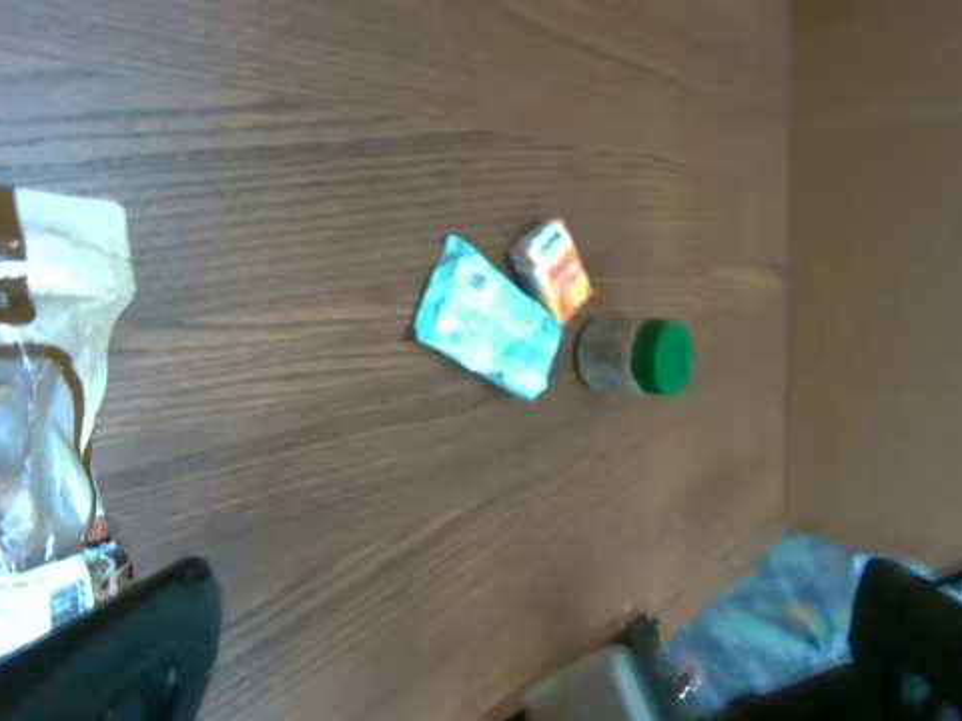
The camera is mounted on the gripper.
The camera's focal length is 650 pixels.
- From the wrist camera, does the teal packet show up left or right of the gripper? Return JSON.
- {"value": "left"}
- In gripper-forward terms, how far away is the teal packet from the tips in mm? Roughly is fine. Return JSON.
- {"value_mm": 364}
